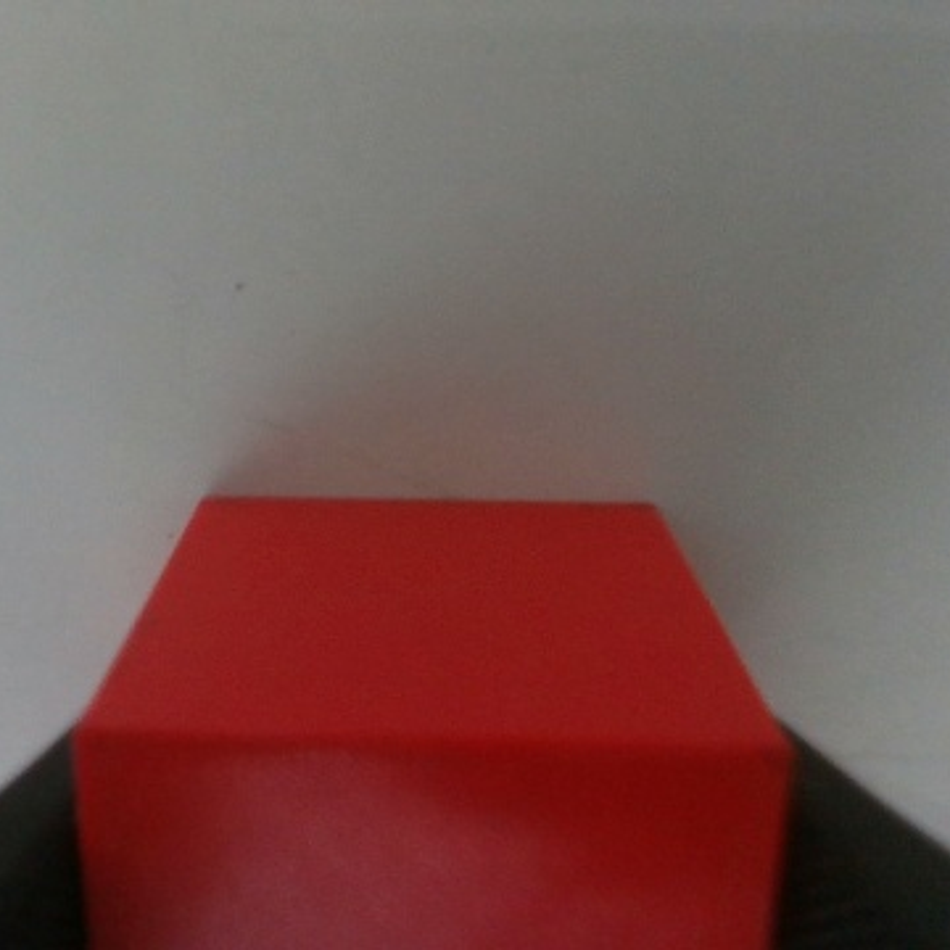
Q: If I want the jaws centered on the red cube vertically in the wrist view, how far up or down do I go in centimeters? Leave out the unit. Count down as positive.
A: -2.2
